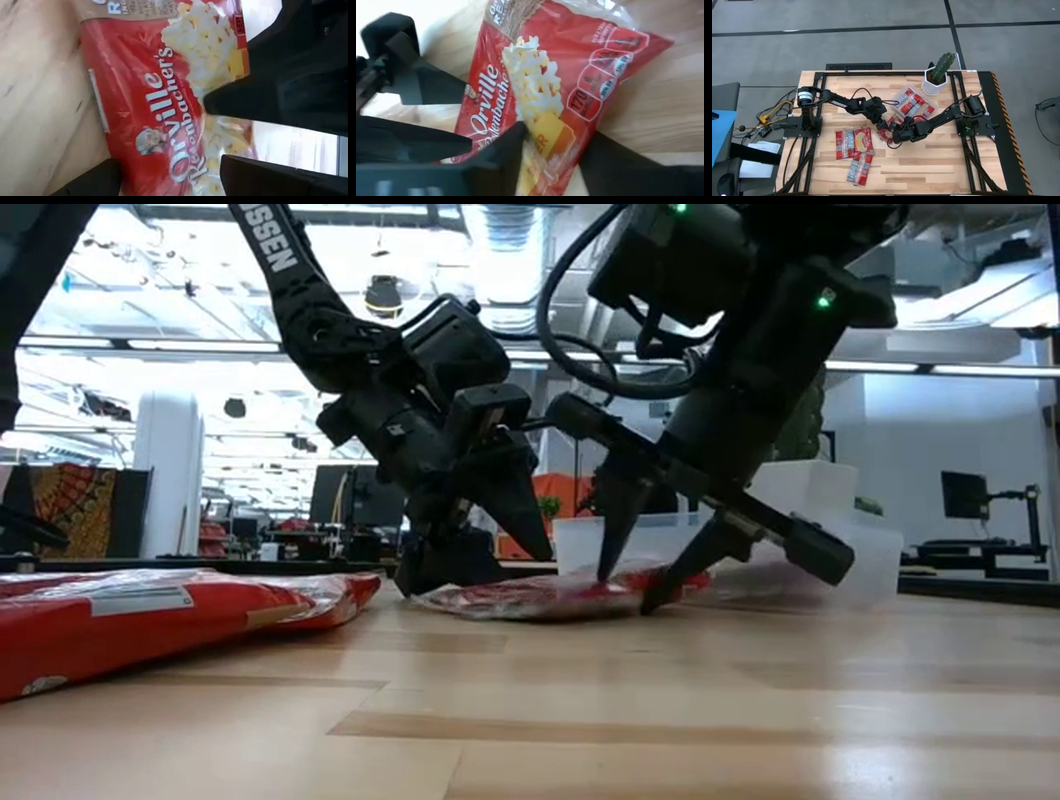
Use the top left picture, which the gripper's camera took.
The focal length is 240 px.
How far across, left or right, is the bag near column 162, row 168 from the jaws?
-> left 3 mm
